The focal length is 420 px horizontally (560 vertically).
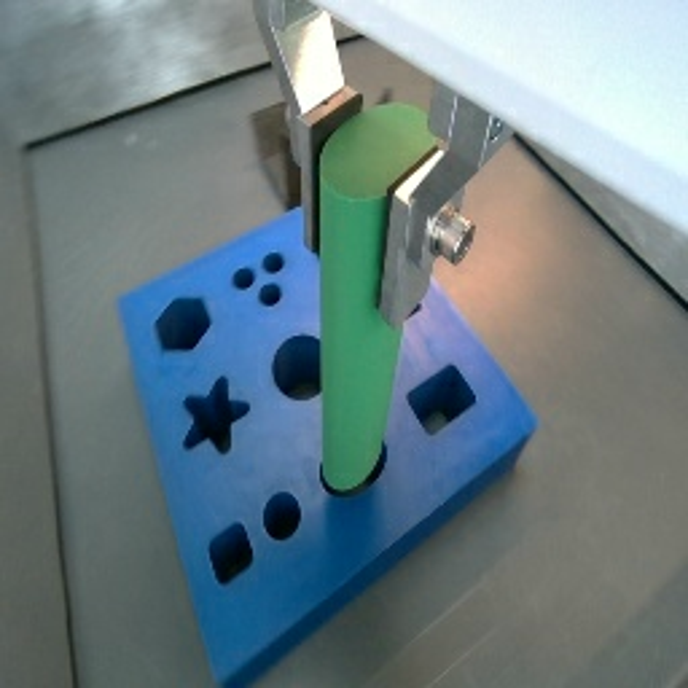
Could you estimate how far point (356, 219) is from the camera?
125mm

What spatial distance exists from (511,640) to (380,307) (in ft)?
0.717

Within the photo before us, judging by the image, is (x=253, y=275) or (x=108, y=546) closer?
(x=108, y=546)

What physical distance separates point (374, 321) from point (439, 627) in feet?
0.629

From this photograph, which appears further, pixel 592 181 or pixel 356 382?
pixel 592 181

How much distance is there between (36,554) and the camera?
274 millimetres

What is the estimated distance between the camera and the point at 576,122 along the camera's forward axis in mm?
67

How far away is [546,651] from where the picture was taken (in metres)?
0.264

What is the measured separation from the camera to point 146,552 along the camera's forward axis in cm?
29.2

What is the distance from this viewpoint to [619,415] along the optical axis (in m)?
0.340

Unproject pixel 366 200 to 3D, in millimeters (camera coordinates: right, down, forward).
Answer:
(9, -32, 120)

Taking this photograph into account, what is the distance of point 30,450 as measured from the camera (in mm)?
310

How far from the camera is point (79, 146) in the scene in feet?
1.671

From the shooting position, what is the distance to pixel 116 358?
1.198 feet

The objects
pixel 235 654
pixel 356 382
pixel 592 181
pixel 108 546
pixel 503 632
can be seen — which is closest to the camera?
pixel 356 382

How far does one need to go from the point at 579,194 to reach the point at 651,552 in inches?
11.42

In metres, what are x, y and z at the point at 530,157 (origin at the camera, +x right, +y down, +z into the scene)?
(0.231, -0.169, 0.495)

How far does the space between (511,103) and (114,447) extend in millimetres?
340

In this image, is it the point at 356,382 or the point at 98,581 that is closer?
the point at 356,382

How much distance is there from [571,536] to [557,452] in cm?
4.9

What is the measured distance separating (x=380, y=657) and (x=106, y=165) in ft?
1.590

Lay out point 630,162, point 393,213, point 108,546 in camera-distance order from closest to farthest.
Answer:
point 630,162, point 393,213, point 108,546

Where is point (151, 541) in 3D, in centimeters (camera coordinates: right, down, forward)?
(-13.0, 10.3, 29.5)
